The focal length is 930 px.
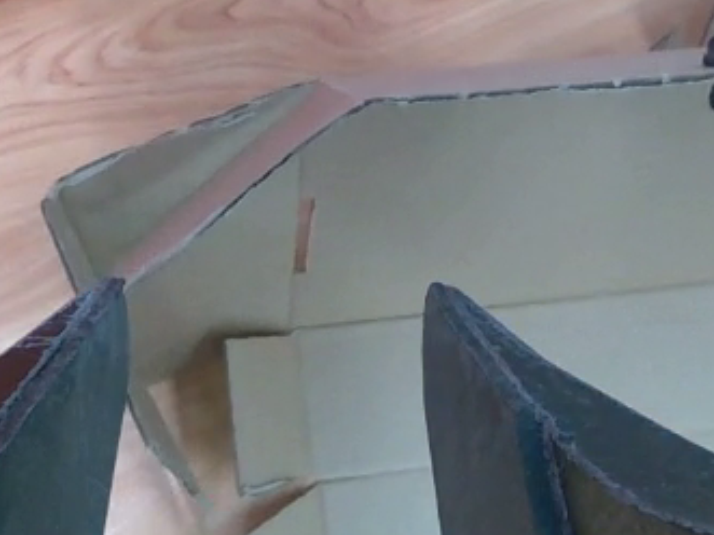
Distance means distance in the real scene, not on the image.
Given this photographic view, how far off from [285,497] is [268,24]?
0.625 feet

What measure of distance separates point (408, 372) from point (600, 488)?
30.4 cm

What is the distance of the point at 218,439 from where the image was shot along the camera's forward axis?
364 millimetres

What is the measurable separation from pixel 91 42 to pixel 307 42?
0.089 metres

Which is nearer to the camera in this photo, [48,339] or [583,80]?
[48,339]

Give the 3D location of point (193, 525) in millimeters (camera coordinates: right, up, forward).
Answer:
(-63, -98, 359)

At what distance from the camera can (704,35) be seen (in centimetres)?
41.5

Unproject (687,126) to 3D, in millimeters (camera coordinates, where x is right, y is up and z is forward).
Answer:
(77, 34, 224)

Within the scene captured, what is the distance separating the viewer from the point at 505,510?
9.8 cm

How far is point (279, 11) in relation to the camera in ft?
1.258

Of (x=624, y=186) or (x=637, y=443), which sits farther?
(x=624, y=186)

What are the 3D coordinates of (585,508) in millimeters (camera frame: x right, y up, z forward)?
(17, -18, 75)

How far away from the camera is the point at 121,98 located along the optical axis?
0.369 m

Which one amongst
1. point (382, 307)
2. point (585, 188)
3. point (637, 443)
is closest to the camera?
point (637, 443)

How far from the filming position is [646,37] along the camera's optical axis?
1.353 feet

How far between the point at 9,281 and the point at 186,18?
0.128 meters

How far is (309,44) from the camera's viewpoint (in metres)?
0.384

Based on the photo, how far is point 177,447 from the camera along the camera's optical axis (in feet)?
1.178

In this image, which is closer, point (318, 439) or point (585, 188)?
point (585, 188)

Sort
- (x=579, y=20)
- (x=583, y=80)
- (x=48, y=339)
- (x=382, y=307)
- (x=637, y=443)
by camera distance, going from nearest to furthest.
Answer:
1. (x=637, y=443)
2. (x=48, y=339)
3. (x=583, y=80)
4. (x=382, y=307)
5. (x=579, y=20)

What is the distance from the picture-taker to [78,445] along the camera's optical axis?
0.359 ft

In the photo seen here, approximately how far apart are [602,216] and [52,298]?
207 mm

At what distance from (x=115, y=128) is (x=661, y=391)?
242mm
